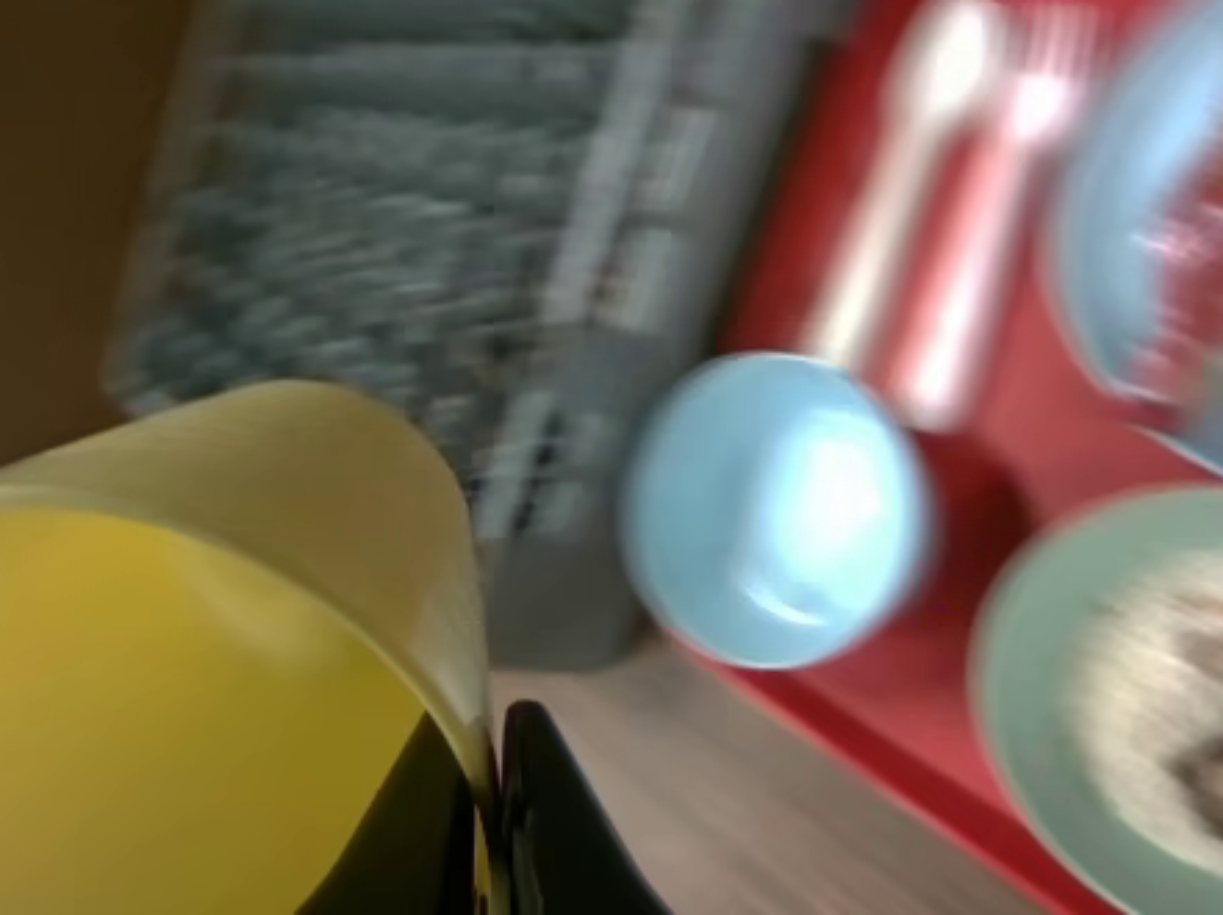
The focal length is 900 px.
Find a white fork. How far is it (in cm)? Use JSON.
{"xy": [933, 386], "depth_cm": 33.7}
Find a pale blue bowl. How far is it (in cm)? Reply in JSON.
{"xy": [775, 522], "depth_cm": 38.1}
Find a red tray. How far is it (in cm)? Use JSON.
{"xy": [877, 705], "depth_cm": 33.9}
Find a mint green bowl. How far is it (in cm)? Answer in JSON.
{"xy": [1107, 544], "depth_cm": 26.7}
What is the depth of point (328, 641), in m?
0.153
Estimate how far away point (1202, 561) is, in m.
0.266
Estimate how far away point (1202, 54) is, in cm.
28.5
